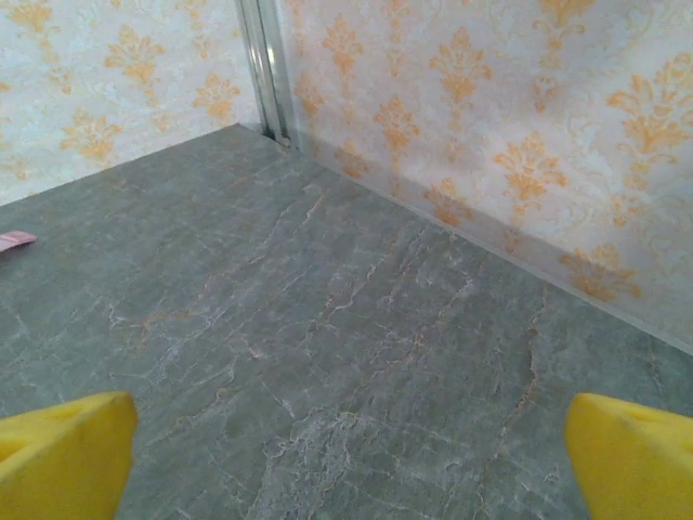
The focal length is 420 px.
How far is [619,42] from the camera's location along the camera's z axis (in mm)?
234

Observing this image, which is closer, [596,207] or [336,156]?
[596,207]

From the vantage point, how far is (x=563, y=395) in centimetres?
20.9

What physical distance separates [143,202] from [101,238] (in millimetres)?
59

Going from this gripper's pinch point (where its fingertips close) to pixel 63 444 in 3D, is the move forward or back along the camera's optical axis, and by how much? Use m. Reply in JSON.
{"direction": "back", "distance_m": 0.022}

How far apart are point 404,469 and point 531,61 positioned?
0.851 ft

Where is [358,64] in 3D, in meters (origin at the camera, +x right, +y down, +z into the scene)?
(0.008, -0.185, 0.406)

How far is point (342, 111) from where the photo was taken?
0.459 m

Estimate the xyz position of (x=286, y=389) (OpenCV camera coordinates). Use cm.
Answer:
(-3.4, 7.0, 22.3)

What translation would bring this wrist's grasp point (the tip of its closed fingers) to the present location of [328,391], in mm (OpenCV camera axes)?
(-12, 35, 127)

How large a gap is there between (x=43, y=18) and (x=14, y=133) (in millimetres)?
107

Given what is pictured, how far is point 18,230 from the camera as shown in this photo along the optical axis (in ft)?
1.214

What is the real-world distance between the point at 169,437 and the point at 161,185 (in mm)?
280

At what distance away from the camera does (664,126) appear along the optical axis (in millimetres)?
236

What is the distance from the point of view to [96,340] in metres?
0.260

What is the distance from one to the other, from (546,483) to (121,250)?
32.3cm

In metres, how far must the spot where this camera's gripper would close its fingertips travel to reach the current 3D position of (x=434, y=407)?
0.130

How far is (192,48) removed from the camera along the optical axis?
0.461 metres

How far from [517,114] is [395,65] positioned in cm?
12.4

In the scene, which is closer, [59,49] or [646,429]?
[646,429]

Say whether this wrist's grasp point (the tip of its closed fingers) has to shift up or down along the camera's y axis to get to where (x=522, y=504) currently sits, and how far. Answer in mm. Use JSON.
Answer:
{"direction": "down", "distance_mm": 67}

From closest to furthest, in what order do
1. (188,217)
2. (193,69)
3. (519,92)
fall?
(519,92) < (188,217) < (193,69)

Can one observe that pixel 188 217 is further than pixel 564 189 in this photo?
Yes

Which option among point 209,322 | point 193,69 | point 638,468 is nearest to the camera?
point 638,468

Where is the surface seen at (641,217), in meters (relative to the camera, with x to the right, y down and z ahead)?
(0.186, -0.025, 0.269)

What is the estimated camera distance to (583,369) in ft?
0.722

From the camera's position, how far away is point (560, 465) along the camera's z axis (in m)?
0.184
